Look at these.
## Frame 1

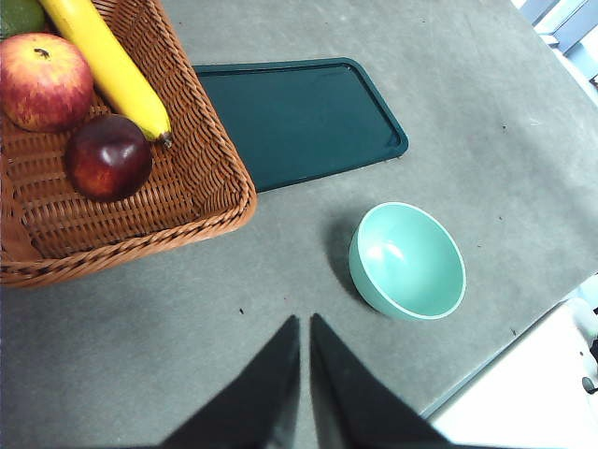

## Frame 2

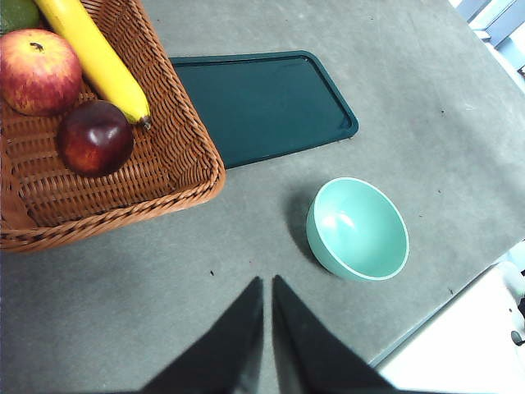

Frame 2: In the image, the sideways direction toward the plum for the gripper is left.
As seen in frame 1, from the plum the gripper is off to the right.
